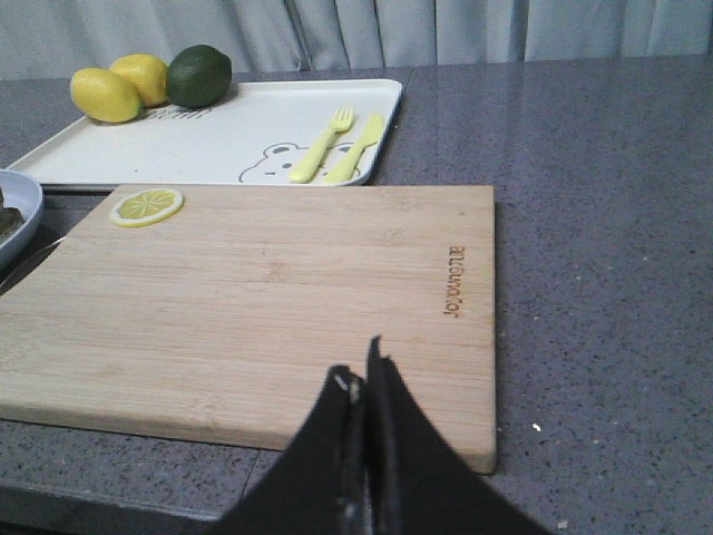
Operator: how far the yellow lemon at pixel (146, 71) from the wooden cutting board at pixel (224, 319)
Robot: 45.7 cm
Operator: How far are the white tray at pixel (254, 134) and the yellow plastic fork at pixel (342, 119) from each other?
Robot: 9.9 cm
